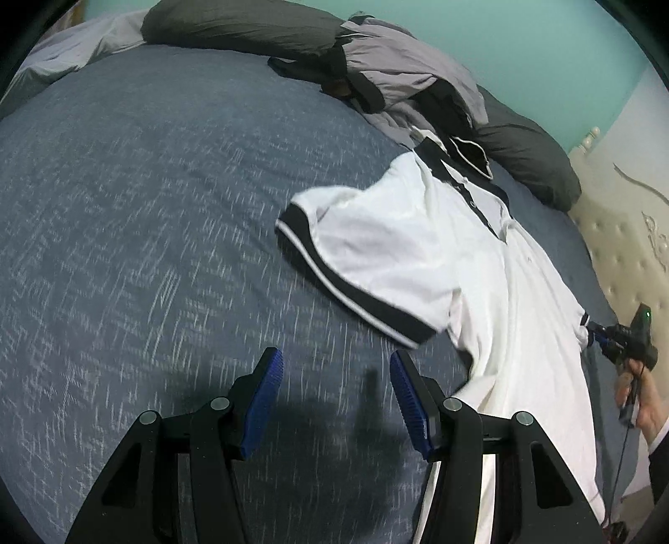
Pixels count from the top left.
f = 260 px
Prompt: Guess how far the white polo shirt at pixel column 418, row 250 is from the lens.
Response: 0.201 metres

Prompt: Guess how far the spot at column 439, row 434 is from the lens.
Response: 0.065 metres

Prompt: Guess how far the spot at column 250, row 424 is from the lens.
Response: 0.069 metres

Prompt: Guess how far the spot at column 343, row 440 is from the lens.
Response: 0.120 metres

